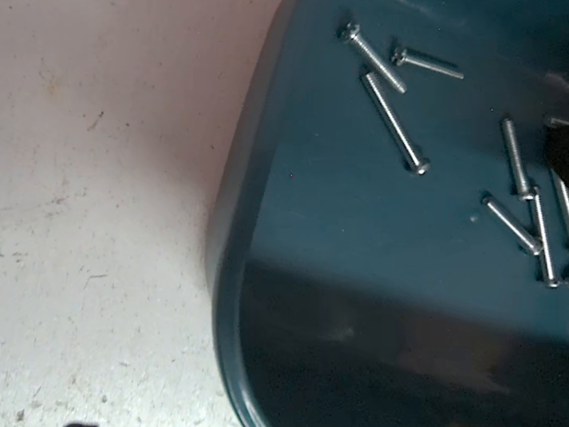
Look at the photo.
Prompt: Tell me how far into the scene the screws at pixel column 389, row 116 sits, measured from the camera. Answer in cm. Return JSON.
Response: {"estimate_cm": 20.5}

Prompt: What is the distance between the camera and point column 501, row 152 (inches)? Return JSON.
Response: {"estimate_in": 9.1}

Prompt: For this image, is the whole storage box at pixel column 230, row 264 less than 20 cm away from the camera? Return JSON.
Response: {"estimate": true}

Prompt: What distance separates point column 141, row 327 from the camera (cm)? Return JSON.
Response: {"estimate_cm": 18.7}

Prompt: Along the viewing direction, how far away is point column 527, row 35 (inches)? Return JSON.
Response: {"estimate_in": 8.5}

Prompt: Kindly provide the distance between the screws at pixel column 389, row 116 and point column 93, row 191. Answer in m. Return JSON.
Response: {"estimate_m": 0.111}

